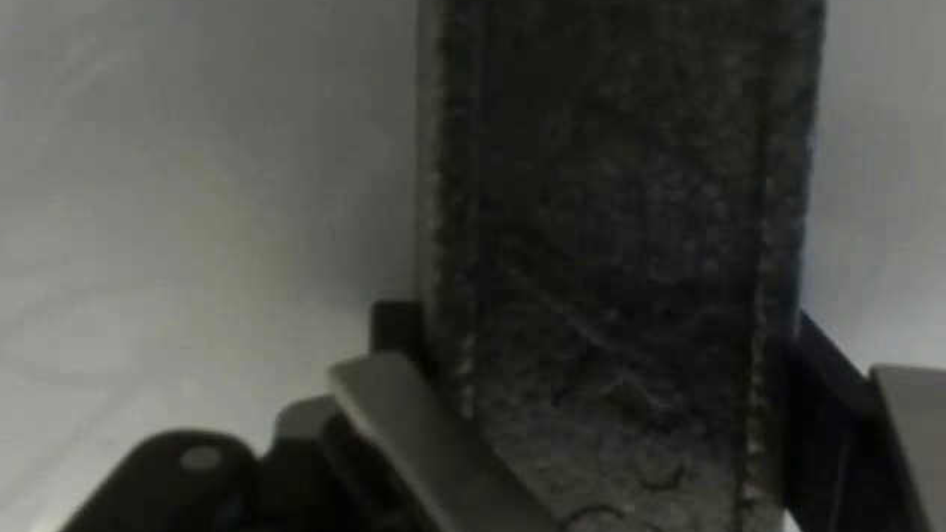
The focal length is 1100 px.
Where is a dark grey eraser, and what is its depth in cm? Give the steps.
Pixel: (621, 146)
Edges: (417, 252), (801, 258)
Size in pixels = √((801 - 417)² + (258 - 252)²) = 384 px
Real size ≈ 4.9 cm
Distance from the camera = focal length · real size / size in pixels = 1100 · 4.9 / 384 = 14.0 cm
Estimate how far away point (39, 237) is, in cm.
17.4
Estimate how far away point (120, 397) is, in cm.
18.2
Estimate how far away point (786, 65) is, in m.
0.135
